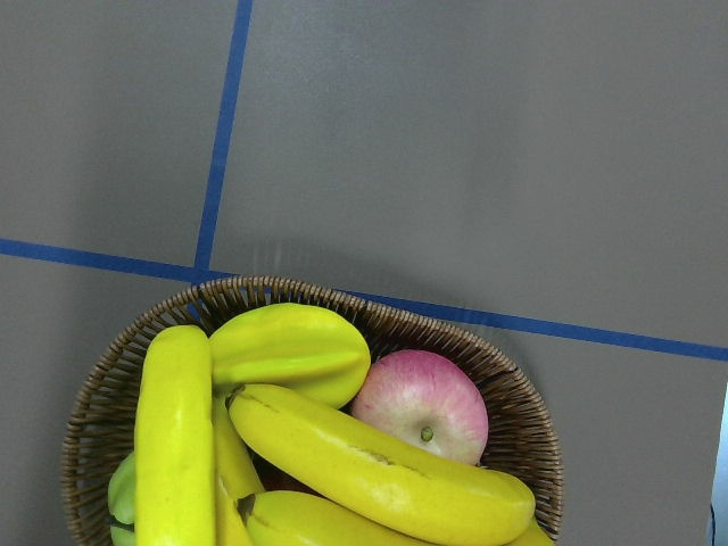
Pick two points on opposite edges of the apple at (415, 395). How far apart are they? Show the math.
Real size ~ 7.6 cm
Endpoints: (368, 374), (488, 428)
Size in pixels = sqrt((488 - 368)**2 + (428 - 374)**2) = 132 px
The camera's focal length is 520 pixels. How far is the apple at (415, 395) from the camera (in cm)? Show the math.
Depth = focal length * real size / size in pixels = 520 * 7.6 / 132 = 29.9 cm
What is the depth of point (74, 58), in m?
0.353
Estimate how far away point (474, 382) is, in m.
0.353
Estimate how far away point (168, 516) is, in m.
0.239
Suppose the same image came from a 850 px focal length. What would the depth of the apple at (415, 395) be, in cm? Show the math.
Depth = focal length * real size / size in pixels = 850 * 7.6 / 132 = 48.9 cm
